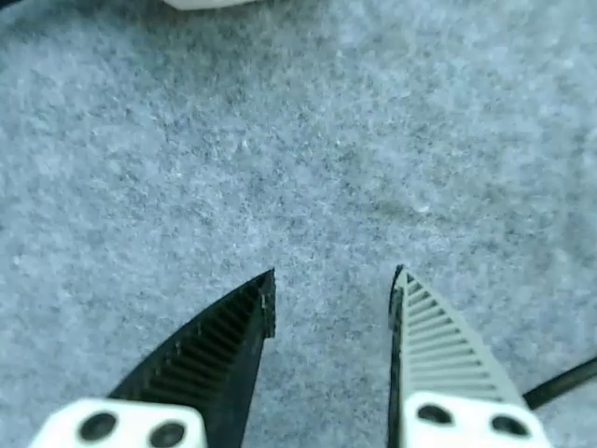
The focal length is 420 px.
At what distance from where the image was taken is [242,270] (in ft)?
0.45

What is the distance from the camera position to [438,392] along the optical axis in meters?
0.08

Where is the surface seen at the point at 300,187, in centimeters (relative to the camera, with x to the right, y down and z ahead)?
(0.1, -1.2, 13.0)

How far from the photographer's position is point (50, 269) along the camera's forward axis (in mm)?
143

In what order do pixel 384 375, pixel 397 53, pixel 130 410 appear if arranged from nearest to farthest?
pixel 130 410 → pixel 397 53 → pixel 384 375

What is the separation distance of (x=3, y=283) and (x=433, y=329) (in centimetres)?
14.2

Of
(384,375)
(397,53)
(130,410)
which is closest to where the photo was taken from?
(130,410)

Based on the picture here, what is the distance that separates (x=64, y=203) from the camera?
0.14 meters

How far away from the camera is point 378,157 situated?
0.414 feet

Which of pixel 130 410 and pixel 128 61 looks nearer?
pixel 130 410

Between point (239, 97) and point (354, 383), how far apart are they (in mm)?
101

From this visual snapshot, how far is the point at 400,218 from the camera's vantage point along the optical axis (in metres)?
0.13

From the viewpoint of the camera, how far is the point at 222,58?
4.85 inches

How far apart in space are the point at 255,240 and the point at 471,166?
0.07 meters

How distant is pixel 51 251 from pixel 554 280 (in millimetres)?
162

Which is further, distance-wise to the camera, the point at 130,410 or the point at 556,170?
the point at 556,170

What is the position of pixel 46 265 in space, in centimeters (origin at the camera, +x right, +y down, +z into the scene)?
(-8.5, 1.4, 14.3)

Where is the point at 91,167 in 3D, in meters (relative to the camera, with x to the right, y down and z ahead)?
(-0.065, -0.018, 0.134)

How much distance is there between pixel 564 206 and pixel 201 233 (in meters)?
0.11

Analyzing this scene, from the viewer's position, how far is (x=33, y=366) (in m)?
0.15

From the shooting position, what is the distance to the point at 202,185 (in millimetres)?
133

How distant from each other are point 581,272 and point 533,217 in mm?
23

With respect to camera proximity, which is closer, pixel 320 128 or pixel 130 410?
pixel 130 410
